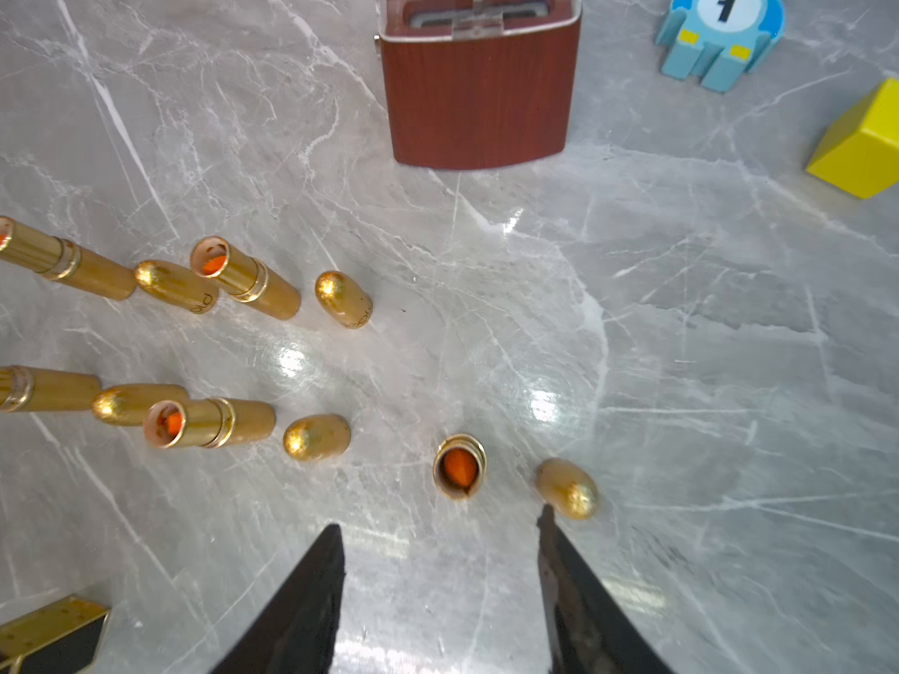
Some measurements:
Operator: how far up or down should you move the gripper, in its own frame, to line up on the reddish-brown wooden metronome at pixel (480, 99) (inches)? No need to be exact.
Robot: up 4 inches
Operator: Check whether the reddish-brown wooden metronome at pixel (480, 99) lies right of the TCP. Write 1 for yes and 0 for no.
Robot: 1
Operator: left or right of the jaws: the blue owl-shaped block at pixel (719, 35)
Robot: right
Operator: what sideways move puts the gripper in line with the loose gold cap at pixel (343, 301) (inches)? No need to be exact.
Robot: left 2 inches
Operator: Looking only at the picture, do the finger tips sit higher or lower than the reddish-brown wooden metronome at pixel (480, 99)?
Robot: lower
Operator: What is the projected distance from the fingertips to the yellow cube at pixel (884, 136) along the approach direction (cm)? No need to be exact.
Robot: 12 centimeters
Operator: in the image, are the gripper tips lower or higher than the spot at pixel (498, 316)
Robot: lower
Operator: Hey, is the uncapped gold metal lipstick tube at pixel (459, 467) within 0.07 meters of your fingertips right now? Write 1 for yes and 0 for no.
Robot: 1
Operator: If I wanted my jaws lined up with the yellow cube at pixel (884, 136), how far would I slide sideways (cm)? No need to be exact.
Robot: right 19 centimeters
